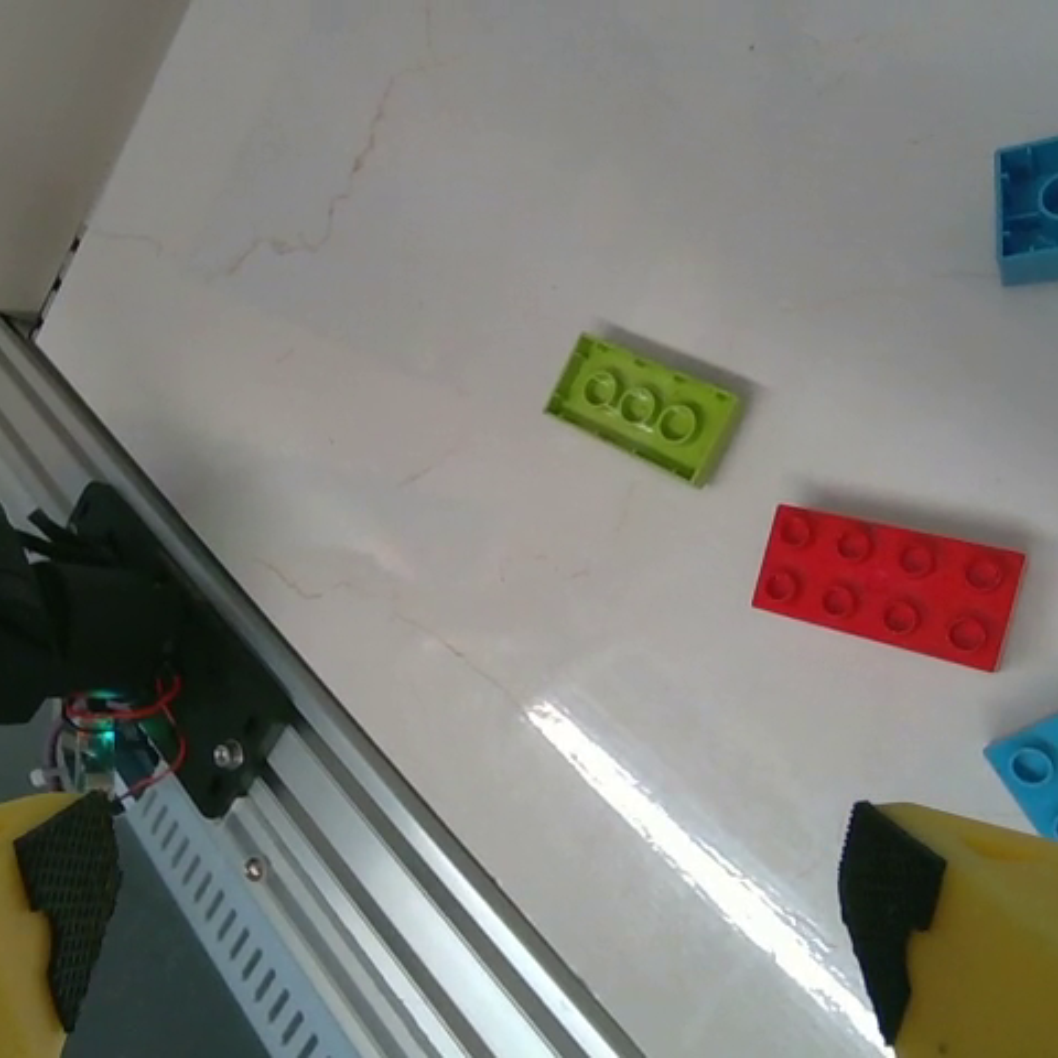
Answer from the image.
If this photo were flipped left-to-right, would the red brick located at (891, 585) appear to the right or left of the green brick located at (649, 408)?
left
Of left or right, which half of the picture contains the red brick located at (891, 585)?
right
